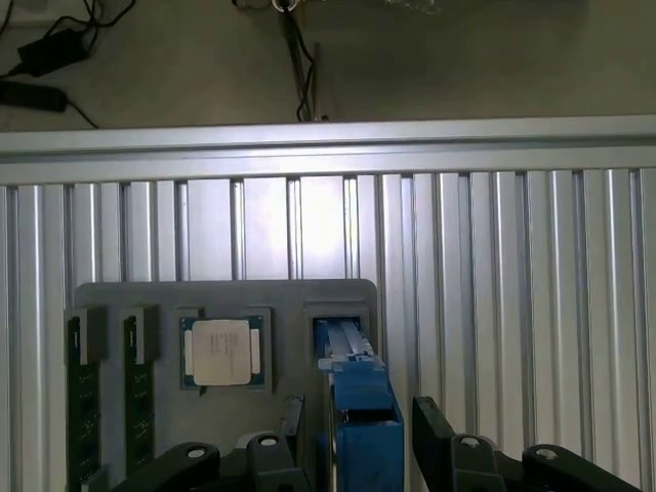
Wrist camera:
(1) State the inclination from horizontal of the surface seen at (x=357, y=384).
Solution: 68°
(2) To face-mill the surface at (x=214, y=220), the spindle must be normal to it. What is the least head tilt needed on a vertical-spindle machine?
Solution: 0°
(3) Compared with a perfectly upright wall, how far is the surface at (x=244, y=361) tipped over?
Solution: 85°
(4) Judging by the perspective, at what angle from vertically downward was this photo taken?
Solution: 2°
